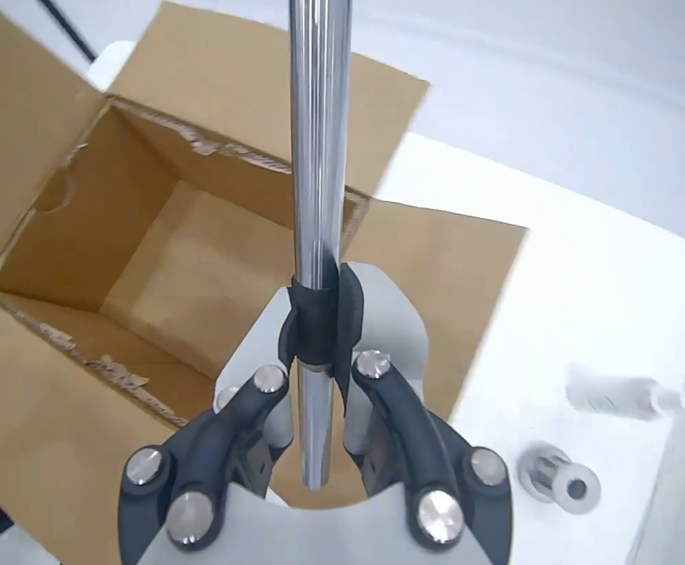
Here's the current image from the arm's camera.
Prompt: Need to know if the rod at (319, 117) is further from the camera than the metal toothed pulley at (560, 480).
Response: no

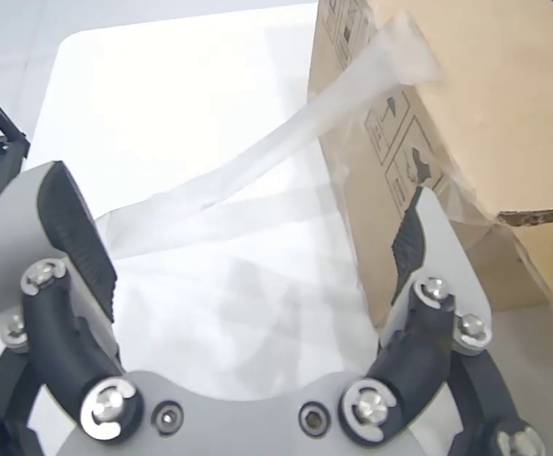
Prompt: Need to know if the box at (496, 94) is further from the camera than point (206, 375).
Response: no

